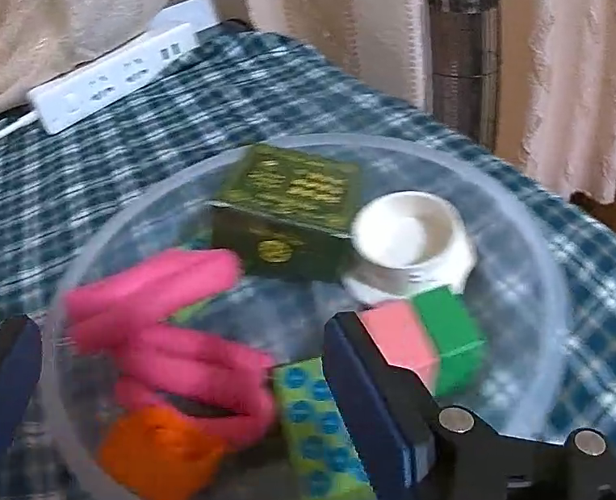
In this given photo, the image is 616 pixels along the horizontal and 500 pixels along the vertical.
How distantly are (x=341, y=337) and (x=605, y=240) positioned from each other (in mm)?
200

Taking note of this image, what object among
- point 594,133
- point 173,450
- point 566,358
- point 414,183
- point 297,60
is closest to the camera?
point 173,450

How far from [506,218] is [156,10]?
0.394 metres

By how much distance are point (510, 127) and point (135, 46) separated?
2.269 feet

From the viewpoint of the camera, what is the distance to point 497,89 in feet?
2.149

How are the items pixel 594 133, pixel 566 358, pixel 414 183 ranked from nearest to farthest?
pixel 566 358, pixel 414 183, pixel 594 133

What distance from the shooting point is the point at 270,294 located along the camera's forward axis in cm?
24.7

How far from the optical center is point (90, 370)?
204 millimetres

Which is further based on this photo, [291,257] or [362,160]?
[362,160]

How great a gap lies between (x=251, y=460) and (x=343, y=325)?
10.2cm

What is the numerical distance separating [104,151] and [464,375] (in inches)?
12.85

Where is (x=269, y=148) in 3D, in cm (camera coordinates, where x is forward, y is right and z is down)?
(26.4, -2.0, -5.4)

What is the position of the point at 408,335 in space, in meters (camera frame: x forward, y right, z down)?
(0.181, 0.038, 0.032)

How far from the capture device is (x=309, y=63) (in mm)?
441

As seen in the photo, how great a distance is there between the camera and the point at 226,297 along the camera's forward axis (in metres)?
0.247

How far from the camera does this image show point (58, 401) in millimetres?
171

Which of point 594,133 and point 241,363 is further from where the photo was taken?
point 594,133

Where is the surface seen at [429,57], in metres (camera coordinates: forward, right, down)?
(0.576, 0.161, -0.230)

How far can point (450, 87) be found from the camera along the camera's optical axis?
62.7 centimetres

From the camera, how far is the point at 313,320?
23.2 cm

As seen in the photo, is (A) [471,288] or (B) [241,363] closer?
(B) [241,363]

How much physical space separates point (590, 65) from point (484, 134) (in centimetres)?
48.0

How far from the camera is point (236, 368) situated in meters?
0.197
